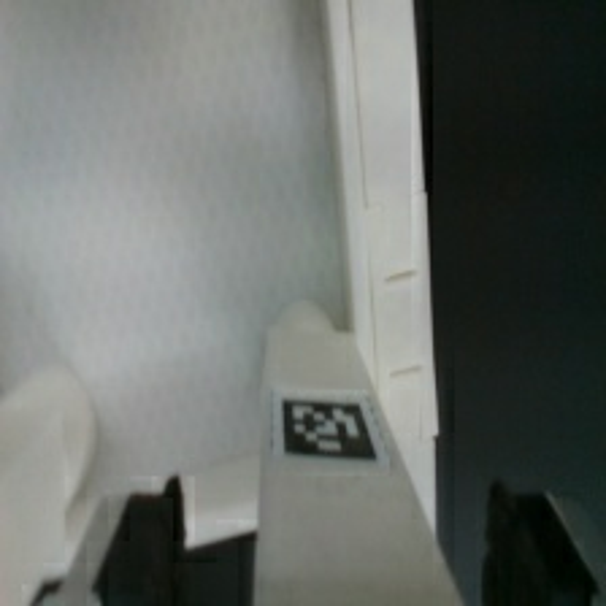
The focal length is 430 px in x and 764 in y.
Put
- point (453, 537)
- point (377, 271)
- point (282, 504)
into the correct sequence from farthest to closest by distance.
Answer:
point (453, 537) > point (377, 271) > point (282, 504)

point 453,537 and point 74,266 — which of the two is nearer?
point 74,266

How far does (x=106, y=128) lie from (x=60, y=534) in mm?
85

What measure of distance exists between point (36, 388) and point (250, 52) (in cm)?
10.5

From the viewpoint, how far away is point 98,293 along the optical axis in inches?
6.75

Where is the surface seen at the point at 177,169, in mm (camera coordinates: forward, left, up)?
(169, 51, 29)

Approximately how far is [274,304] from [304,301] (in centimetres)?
1.3

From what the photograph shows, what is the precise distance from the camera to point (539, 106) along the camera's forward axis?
181 millimetres

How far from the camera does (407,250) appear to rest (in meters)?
0.153

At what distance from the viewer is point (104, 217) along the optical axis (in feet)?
0.552

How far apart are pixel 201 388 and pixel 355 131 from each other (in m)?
0.087

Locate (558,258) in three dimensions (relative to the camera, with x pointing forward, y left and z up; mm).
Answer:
(188, -110, 10)

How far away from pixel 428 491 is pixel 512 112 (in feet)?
0.314

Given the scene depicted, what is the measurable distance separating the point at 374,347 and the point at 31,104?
0.454ft

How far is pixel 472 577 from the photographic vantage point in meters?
0.201

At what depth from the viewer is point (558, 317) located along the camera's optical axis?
191 mm

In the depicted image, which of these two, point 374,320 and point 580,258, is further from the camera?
point 580,258

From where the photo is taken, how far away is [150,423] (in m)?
0.179

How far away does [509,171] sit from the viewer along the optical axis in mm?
183

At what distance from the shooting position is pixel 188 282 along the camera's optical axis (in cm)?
17.4

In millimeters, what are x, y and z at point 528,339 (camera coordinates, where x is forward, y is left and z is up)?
(191, -98, -10)

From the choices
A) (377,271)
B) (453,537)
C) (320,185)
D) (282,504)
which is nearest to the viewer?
(282,504)

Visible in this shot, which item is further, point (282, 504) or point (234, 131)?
point (234, 131)
